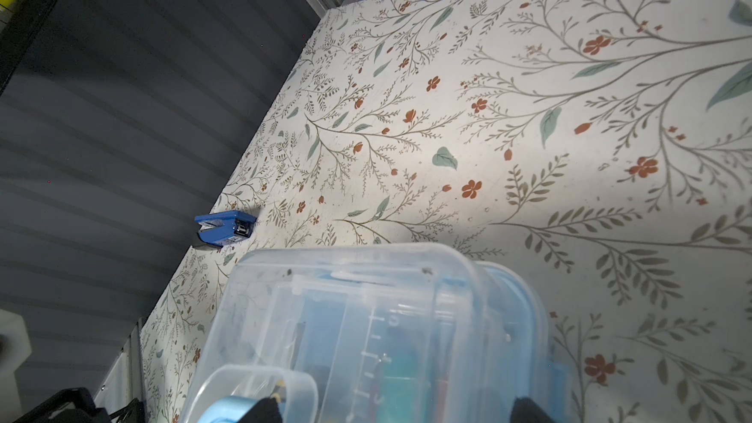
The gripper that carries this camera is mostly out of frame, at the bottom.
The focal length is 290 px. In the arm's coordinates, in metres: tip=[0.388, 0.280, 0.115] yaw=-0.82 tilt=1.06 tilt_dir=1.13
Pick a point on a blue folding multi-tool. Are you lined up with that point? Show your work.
Blue folding multi-tool: pixel (225, 230)
Going straight down, the gripper lands at: (491, 411)
Error right in the picture ≈ -0.361 m
Error up in the picture ≈ 0.229 m
Picture right, in the arm's axes = (cos(yaw), sin(yaw)) = (cos(-0.82), sin(-0.82)) = (0.682, -0.731)
Picture up, in the arm's axes = (-sin(yaw), cos(yaw)) = (0.731, 0.682)
Move = error right * picture right + error up * picture up = -0.361 * (0.682, -0.731) + 0.229 * (0.731, 0.682) = (-0.079, 0.420) m
Goal = tip + move = (0.388, 0.280) + (-0.079, 0.420) = (0.309, 0.700) m
Distance to move = sqrt((-0.079)^2 + 0.420^2) = 0.427 m
Lined up (within 0.02 m)? 0.427 >= 0.02, so no
